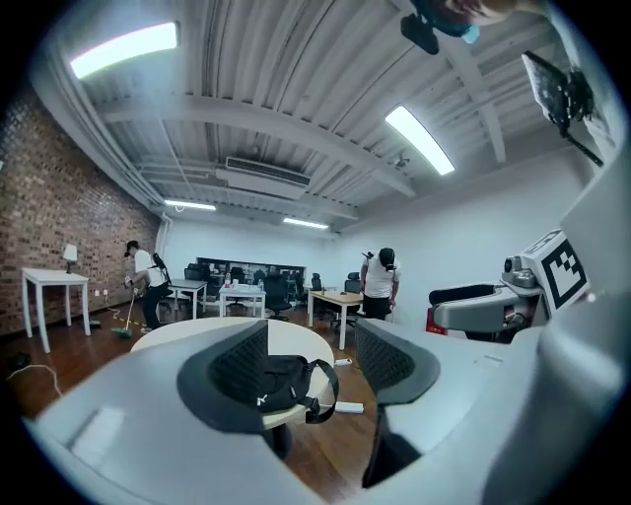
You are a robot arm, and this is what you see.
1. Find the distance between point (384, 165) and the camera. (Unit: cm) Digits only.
212
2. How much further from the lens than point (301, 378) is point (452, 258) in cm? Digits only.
156
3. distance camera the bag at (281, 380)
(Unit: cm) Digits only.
36
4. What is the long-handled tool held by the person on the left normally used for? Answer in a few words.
Sweeping floors
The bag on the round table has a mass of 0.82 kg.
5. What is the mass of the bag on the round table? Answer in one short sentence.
The bag on the round table has a mass of 0.82 kg.
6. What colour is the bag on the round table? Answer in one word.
Black
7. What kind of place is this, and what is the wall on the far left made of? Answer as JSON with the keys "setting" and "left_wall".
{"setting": "large indoor room with tables and chairs", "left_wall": "brick"}
